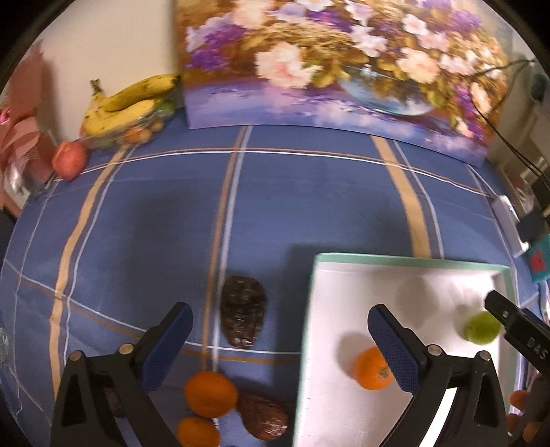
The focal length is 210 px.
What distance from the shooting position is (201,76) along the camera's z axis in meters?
0.21

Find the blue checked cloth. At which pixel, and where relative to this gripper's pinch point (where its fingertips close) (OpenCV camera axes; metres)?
(292, 192), offset (0.015, -0.086, 0.085)

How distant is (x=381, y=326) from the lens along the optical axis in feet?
0.28

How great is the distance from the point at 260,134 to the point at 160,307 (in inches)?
9.60

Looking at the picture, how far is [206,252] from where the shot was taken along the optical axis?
185 mm

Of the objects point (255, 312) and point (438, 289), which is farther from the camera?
point (438, 289)

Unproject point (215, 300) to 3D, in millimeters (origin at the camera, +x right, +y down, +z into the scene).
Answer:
(-52, 49, 166)

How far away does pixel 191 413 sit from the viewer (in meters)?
0.12

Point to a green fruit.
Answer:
(483, 327)

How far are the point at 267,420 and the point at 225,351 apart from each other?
0.07 meters

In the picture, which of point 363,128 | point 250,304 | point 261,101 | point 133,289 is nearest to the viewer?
point 250,304

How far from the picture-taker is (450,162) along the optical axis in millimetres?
271

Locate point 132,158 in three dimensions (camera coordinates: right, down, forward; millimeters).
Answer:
(-225, -129, 251)

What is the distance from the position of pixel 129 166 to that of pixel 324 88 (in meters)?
0.30

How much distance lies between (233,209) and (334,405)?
0.20m

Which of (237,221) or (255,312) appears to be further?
(237,221)

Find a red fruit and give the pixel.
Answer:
(69,159)

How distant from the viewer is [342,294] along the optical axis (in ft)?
0.56

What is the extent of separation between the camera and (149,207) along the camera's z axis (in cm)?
20.6

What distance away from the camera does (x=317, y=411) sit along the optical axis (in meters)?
0.12

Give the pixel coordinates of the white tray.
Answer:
[406,261]
